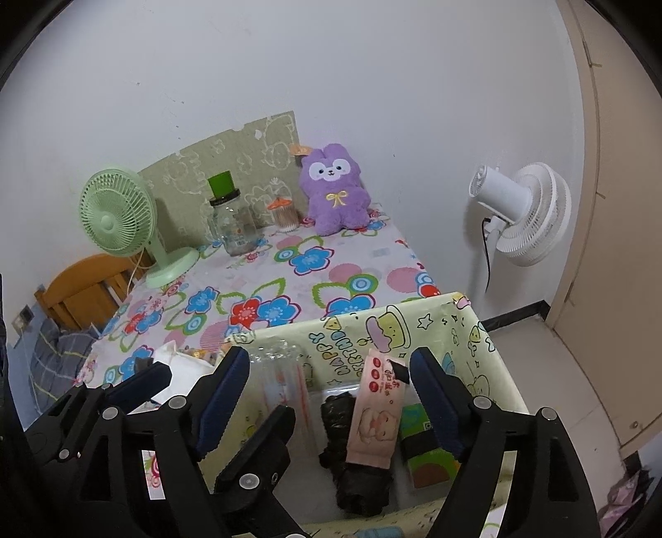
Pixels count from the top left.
(1) Is the pink wipes pack at x=375, y=414 more than 20 cm from where the picture was taken?
Solution: Nope
(2) Of the yellow box at x=476, y=331 and the surface at x=203, y=151, which sits deeper in the scene?
Solution: The surface at x=203, y=151 is the farther one.
(3) Estimate depth: the surface at x=486, y=111. Measure in centimetres. Round it.
Solution: Approximately 49 cm.
(4) Of the surface at x=502, y=376 and the surface at x=454, y=327, which sits deeper in the scene?
Solution: The surface at x=454, y=327 is farther.
(5) How far is the surface at x=474, y=327 from where the picture was taken? Measure in centimetres. Round it.
Solution: About 15 cm from the camera.
(6) Please tell me the depth of the surface at x=215, y=382 as seen from the camera. Measure in centimetres. Round it.
Solution: Its depth is about 9 cm.
(7) How much distance separates the camera from the surface at x=450, y=425? Measure in centimetres. Round it.
Solution: 7 cm or so.
